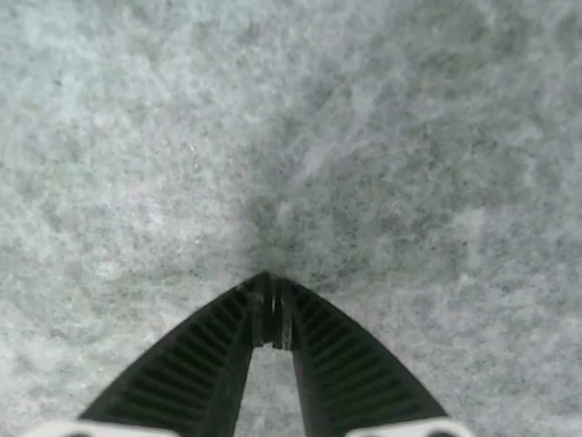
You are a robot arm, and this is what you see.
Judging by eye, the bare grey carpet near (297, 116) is 10.4 cm from the camera.
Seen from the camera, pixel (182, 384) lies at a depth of 8.6 cm.
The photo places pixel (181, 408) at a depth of 8.0 cm.
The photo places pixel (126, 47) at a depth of 10.0 cm.
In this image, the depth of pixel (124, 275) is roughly 12.0 cm.
